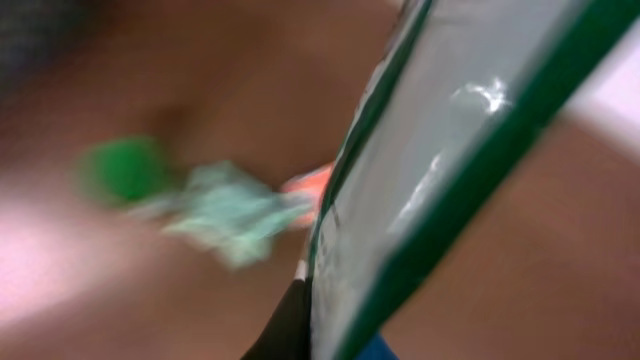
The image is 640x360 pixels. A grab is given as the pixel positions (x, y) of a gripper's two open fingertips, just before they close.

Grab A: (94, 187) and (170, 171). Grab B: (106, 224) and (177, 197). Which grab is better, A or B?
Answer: A

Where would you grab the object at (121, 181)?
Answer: [[98, 191], [167, 162]]

